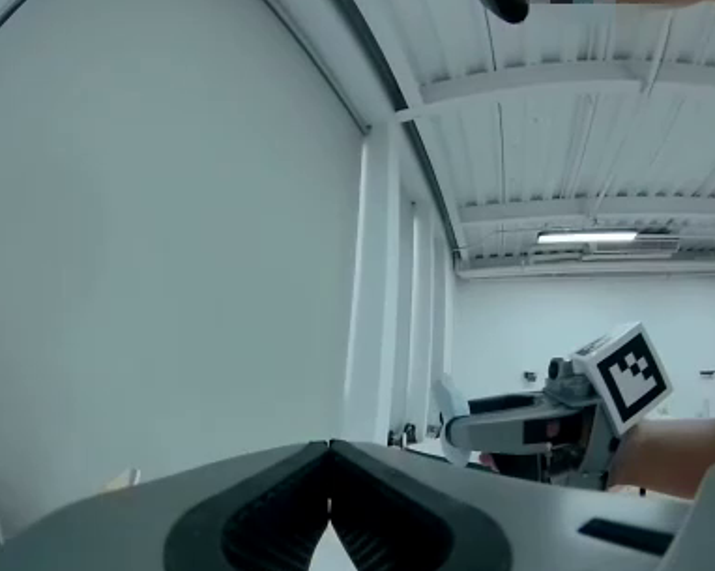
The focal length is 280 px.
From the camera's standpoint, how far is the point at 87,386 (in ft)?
1.266

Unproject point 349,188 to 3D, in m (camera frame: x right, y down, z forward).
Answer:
(-0.040, -0.538, 1.522)

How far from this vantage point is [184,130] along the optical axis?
62.0 cm

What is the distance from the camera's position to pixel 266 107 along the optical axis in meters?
0.925

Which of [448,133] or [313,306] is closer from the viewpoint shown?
[313,306]

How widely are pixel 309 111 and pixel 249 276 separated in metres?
0.878

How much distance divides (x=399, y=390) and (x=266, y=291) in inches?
62.22

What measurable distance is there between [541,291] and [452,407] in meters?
4.685

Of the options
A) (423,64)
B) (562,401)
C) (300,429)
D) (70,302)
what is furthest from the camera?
(423,64)

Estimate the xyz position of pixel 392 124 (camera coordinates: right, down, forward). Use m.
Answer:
(0.252, -1.089, 1.792)

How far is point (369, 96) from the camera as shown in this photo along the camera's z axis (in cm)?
156.7

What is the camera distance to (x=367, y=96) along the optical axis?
5.136 feet

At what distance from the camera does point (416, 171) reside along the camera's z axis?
228.8cm

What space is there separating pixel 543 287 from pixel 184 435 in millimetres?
4787

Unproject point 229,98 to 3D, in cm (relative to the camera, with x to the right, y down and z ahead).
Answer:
(-39.4, -61.1, 76.1)

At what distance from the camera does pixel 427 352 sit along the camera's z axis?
230.9cm

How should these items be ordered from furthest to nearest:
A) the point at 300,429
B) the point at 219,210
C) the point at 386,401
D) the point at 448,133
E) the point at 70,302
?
1. the point at 448,133
2. the point at 386,401
3. the point at 300,429
4. the point at 219,210
5. the point at 70,302

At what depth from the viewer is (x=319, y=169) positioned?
124.5 centimetres

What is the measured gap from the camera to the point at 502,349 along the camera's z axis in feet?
13.208

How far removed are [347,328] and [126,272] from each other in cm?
104.6

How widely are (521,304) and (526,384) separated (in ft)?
3.921

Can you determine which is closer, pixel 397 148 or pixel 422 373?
pixel 397 148

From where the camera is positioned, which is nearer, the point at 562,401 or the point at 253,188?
the point at 562,401
